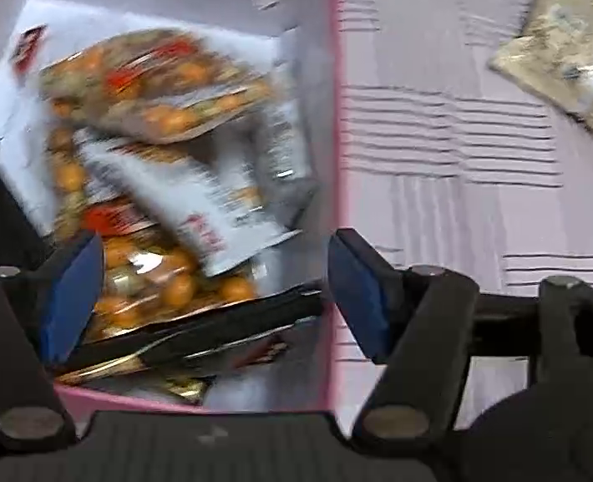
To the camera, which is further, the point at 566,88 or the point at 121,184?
the point at 566,88

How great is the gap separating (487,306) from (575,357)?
26 millimetres

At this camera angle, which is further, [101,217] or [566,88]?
[566,88]

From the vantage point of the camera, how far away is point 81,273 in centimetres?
12.3

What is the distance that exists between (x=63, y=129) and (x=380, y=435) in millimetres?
305

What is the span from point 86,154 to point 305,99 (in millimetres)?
131

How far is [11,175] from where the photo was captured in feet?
1.113

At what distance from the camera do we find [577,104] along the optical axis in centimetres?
44.8

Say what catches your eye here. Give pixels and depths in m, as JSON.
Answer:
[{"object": "dark pack", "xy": [202, 325], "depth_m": 0.244}]

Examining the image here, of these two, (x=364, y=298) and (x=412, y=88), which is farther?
(x=412, y=88)

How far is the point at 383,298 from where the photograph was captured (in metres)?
0.114

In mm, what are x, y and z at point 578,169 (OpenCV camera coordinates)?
(217, -44, 444)

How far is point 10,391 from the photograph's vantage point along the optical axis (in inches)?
2.64

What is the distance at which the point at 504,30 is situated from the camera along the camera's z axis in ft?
1.642

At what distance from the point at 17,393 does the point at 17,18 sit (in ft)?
1.272

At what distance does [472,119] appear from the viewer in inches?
17.52

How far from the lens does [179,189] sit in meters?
0.283

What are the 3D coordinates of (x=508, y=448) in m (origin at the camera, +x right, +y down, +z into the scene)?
(0.023, 0.023, 0.061)
